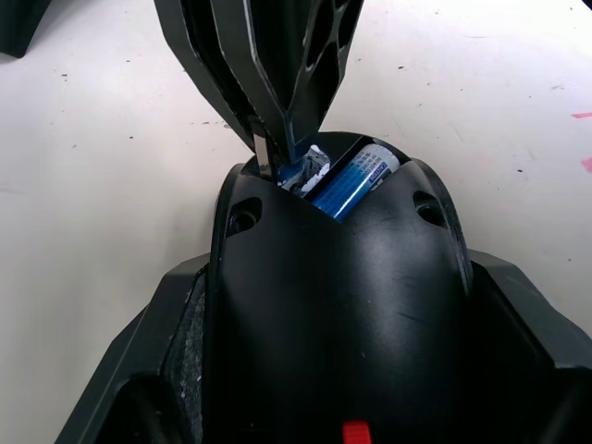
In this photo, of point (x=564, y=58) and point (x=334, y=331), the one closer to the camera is point (x=334, y=331).
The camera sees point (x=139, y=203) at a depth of 12.4 centimetres.
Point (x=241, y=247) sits 7.9 centimetres from the camera.
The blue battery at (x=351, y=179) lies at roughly 9.2 centimetres from the camera.
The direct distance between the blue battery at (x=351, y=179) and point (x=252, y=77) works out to 4.2 centimetres.
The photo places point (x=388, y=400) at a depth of 6.6 centimetres.
